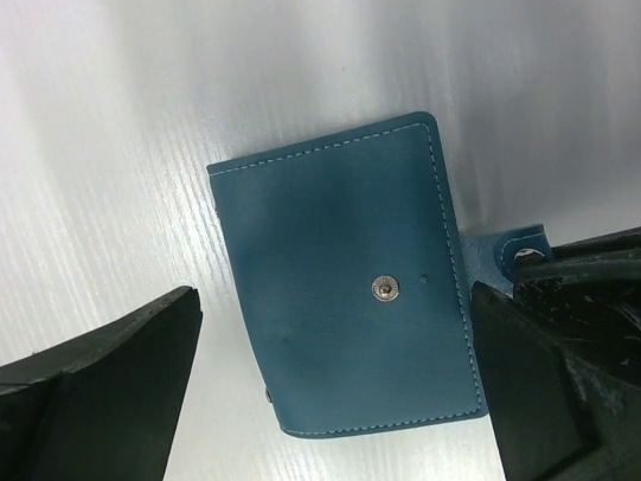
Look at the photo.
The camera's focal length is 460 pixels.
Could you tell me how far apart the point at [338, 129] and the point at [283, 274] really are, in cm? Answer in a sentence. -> Between the point at [338, 129] and the point at [283, 274], the distance is 5.2 cm.
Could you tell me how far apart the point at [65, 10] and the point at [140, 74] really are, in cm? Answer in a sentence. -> Between the point at [65, 10] and the point at [140, 74], the distance is 3.5 cm.
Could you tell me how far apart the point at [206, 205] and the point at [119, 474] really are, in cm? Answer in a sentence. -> Between the point at [206, 205] and the point at [119, 474], the distance is 10.0 cm.
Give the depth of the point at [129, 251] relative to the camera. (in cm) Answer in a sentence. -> Seen from the camera, the point at [129, 251] lies at a depth of 18.6 cm.
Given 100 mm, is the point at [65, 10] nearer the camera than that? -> no
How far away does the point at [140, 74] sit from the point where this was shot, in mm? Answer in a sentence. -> The range from the camera to the point at [140, 74] is 165 mm.
